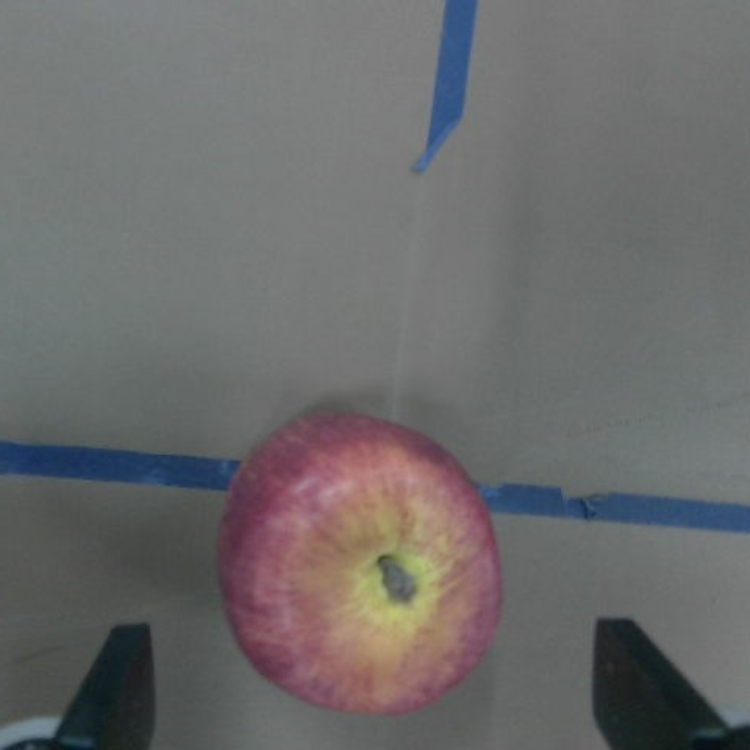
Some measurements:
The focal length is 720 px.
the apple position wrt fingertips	Left: 1 mm / up: 11 mm / forward: 6 mm.
